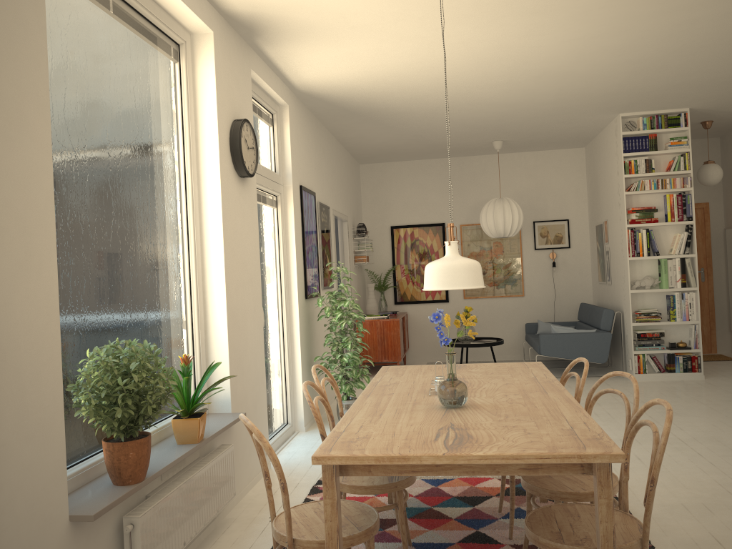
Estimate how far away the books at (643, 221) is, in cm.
694.8
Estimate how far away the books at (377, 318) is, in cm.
804.7
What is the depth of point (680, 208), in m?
6.869
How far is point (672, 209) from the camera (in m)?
6.901
